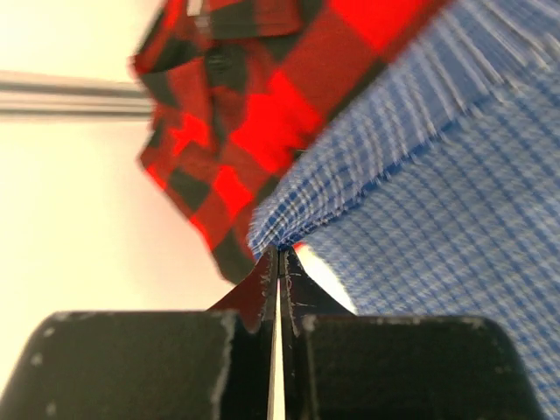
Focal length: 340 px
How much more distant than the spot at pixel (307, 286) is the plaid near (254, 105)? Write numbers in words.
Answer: Ten centimetres.
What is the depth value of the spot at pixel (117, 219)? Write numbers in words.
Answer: Thirty-one centimetres.
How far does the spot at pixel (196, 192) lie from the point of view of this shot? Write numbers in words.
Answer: Twenty-nine centimetres.
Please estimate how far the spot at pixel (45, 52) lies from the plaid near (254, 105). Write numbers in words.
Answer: Twenty-one centimetres.
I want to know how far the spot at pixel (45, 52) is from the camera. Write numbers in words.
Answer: Twenty-eight centimetres.
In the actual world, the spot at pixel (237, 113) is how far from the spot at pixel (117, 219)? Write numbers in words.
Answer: Seventeen centimetres.
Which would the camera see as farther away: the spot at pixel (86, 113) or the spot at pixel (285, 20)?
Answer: The spot at pixel (86, 113).
